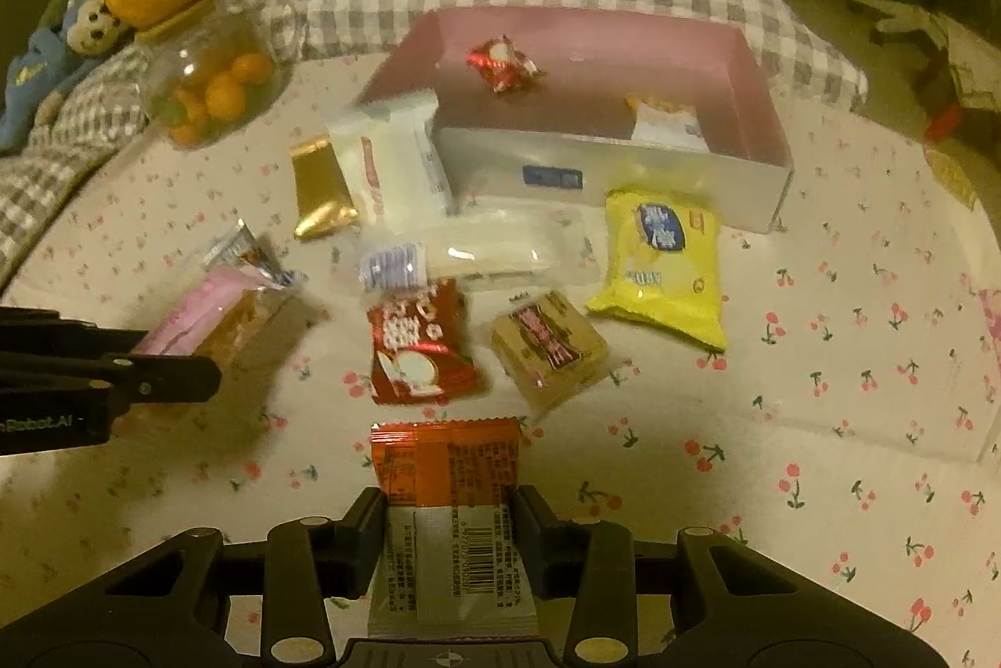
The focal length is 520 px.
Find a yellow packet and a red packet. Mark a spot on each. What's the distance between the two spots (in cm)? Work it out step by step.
Yellow packet: pixel (663, 265), depth ≈ 21.7 cm
Red packet: pixel (420, 363), depth ≈ 20.6 cm
Gap across the image ≈ 11.7 cm
Depth gap = 21.7 - 20.6 = 1.1 cm
Total distance = sqrt(gap across the image^2 + depth gap^2) = sqrt(11.7^2 + 1.1^2) = 11.8 cm
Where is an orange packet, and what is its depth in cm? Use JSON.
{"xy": [435, 463], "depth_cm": 14.4}
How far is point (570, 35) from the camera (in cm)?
35.6
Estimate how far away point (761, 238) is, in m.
0.24
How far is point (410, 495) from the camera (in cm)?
13.9
